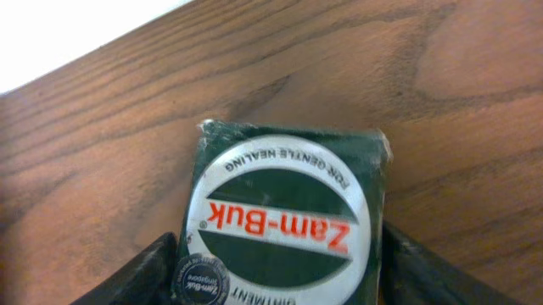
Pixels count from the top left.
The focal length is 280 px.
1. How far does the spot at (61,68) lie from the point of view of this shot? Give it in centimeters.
Roughly 15.0 centimeters.
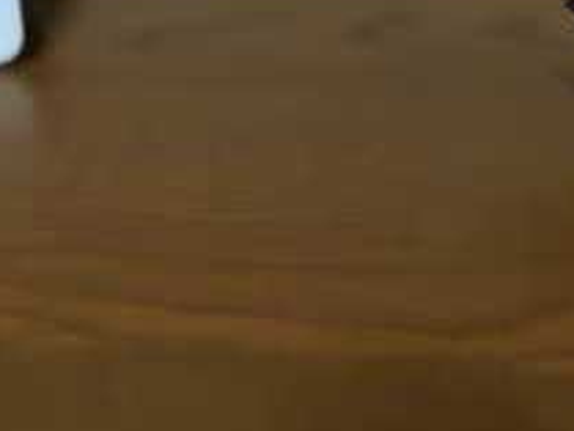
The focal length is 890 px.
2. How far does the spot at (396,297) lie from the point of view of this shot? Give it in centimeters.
Roughly 35.3 centimeters.
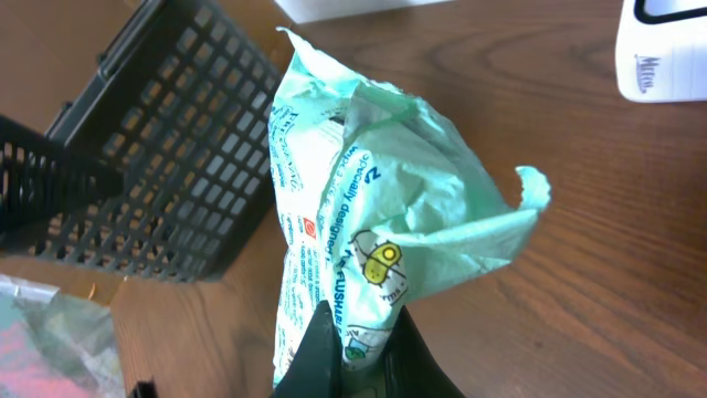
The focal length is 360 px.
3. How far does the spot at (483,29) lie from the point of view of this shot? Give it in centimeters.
Roughly 45.3 centimeters.
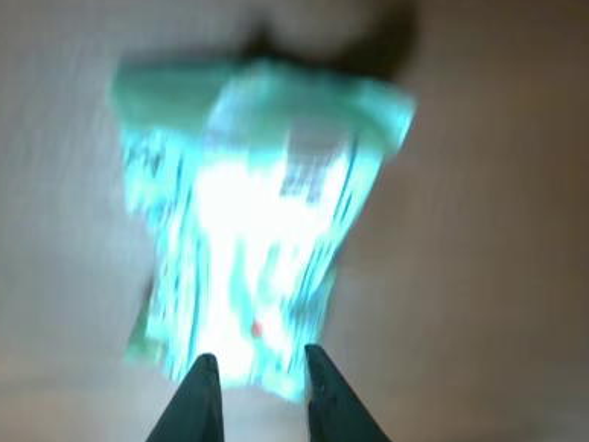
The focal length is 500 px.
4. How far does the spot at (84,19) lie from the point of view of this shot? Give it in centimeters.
Roughly 13.2 centimeters.
